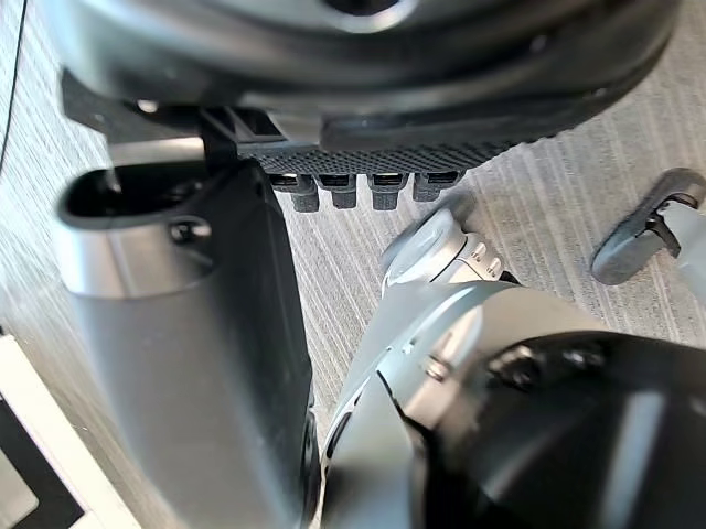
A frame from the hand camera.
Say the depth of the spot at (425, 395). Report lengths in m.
0.075 m

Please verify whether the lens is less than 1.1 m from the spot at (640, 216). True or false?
True

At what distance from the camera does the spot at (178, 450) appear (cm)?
5.0 cm

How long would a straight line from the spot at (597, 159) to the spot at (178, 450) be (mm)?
649 mm

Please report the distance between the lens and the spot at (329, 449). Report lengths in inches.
3.1 in

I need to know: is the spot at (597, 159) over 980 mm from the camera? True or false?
False

